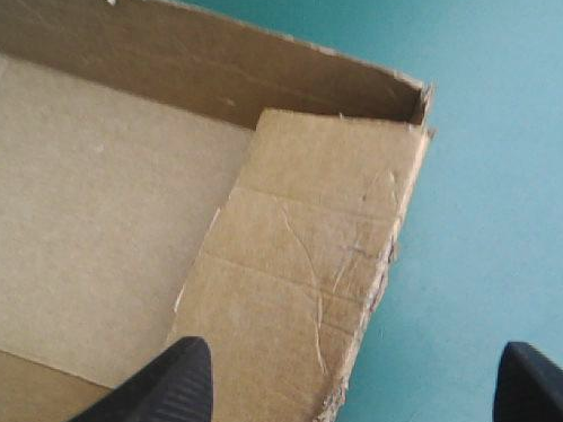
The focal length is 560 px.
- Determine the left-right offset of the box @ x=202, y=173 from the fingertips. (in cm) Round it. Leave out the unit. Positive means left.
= +9
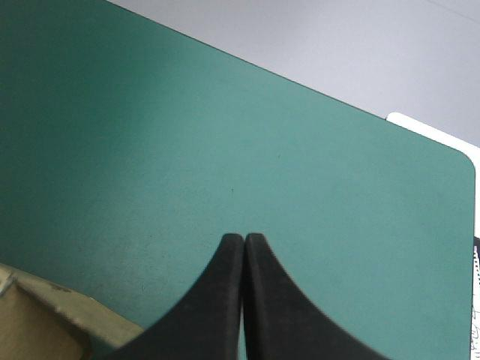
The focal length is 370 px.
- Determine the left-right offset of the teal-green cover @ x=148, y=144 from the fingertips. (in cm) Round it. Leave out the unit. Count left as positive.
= +12
